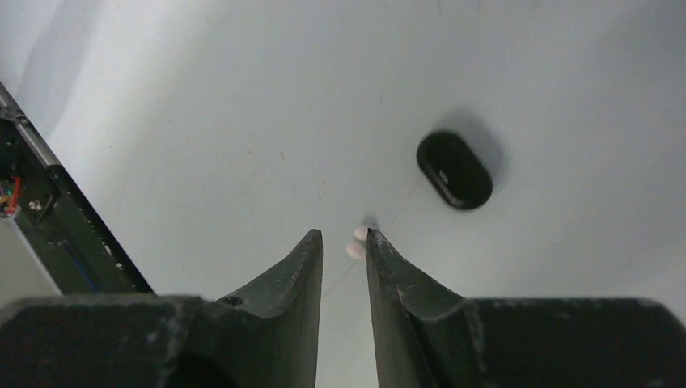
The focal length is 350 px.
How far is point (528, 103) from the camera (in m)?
0.252
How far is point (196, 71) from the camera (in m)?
0.360
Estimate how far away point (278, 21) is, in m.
0.320
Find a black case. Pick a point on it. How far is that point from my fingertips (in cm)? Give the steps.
Where the fingertips would meet: pixel (344, 235), depth ≈ 14.9 cm
Black case: pixel (453, 170), depth ≈ 25.4 cm
Forward = object depth - fingertip depth = 25.4 - 14.9 = 10.5 cm
Right of the fingertips ≈ 7.9 cm
Down from the fingertips ≈ -3.6 cm
Total distance = sqrt(forward^2 + right^2 + down^2) = sqrt(10.5^2 + 7.9^2 + (-3.6)^2) = 13.6 cm
